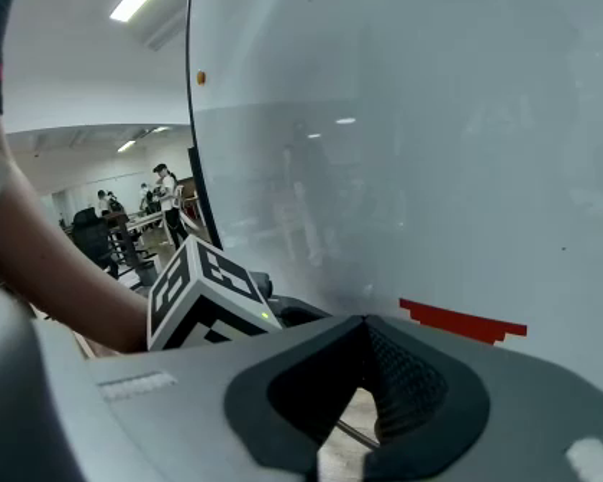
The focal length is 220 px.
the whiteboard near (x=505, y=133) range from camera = 74mm
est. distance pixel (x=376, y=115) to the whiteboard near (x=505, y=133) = 90mm
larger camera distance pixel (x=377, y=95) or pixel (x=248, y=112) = Pixel (x=248, y=112)
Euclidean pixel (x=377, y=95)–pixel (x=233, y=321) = 180mm
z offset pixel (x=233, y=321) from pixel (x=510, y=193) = 52mm
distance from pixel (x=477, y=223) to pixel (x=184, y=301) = 184mm
